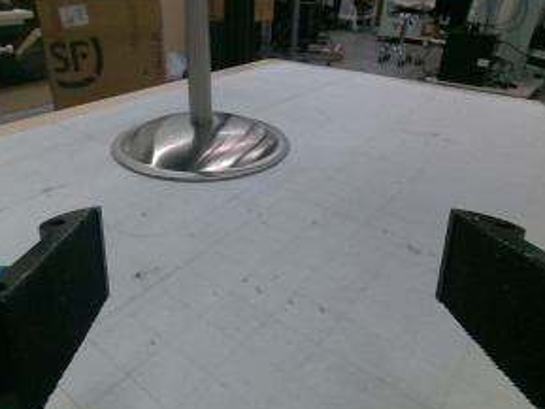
(1) the depth at point (174, 206), in cm? Return JSON.
Solution: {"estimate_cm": 25.9}
(2) the depth at point (236, 42), in cm? Return JSON.
Solution: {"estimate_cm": 142.1}
(3) the depth at point (42, 106), in cm? Return JSON.
Solution: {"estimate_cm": 217.6}
(4) the depth at point (389, 377), in cm? Return JSON.
Solution: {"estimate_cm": 15.9}
(5) the depth at point (381, 247), in cm? Return JSON.
Solution: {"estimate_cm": 23.4}
(6) the depth at point (65, 185), in cm? Return JSON.
Solution: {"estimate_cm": 27.4}
(7) How far back from the lens is point (123, 46), in cm? Return JSON.
Solution: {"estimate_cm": 177.0}
(8) I'm wondering how far point (65, 185) is from point (381, 247). In cm, please. Return JSON.
Solution: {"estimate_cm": 21.3}
